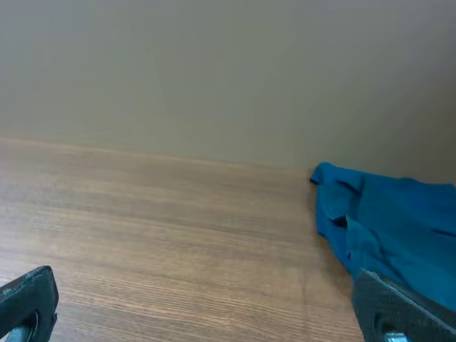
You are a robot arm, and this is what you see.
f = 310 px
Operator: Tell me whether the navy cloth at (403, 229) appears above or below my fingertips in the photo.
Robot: above
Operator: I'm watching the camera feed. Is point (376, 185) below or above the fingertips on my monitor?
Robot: above
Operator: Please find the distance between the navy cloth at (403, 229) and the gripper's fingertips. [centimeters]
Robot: 39 cm
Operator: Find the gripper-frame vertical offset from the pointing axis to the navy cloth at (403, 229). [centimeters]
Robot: down 16 cm
